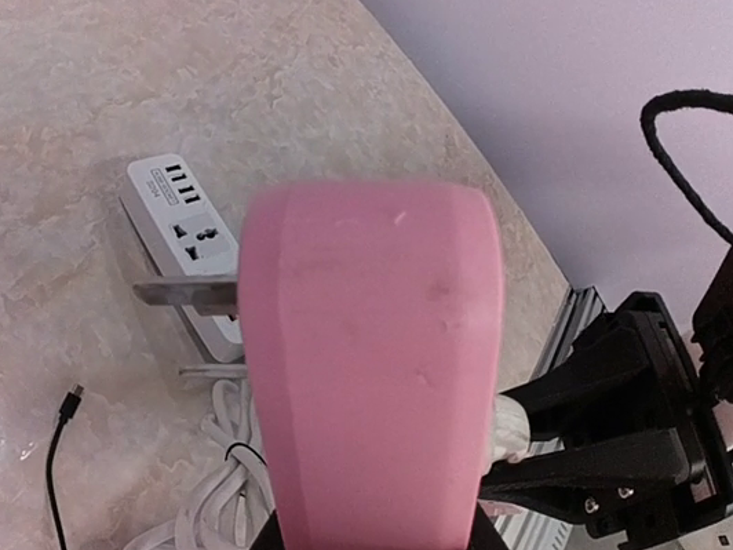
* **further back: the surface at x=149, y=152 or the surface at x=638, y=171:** The surface at x=638, y=171.
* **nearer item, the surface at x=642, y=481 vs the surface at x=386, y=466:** The surface at x=386, y=466.
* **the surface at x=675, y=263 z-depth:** 0.68 m.
